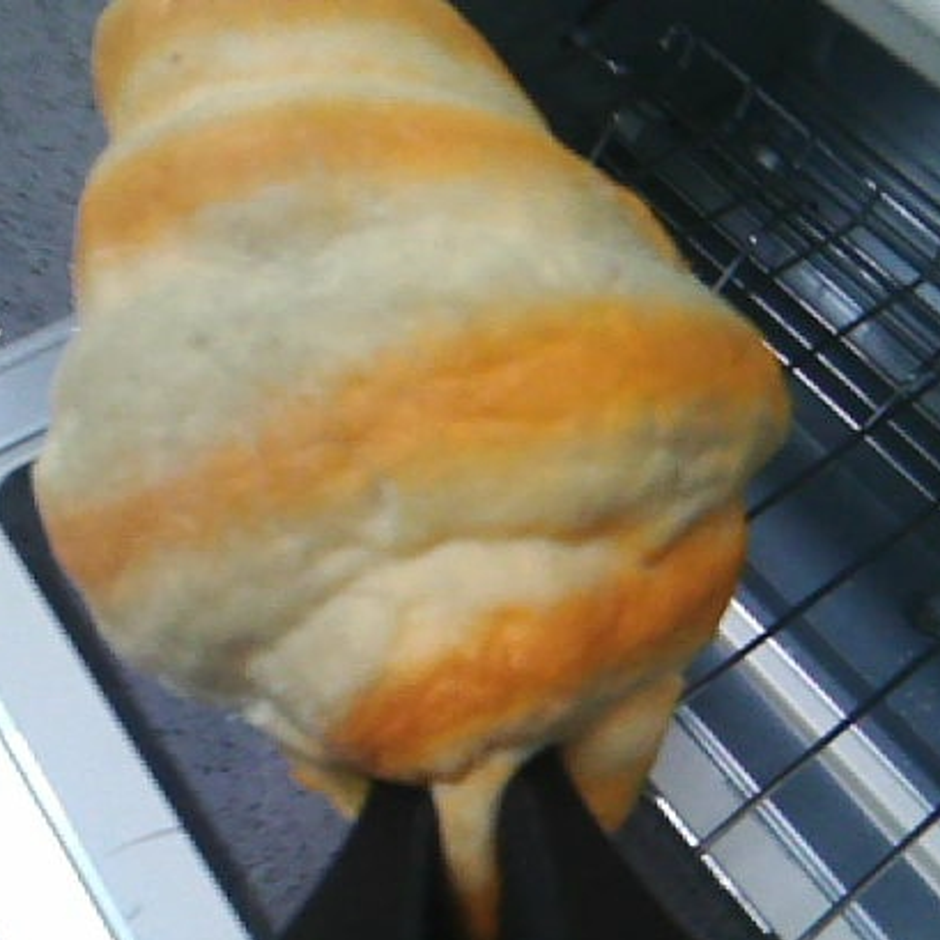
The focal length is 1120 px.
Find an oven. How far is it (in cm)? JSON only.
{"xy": [922, 817], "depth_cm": 25.4}
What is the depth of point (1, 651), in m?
0.251
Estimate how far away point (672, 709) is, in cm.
11.8
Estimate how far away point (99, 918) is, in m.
0.225
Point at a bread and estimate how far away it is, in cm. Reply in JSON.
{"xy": [412, 424], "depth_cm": 9.8}
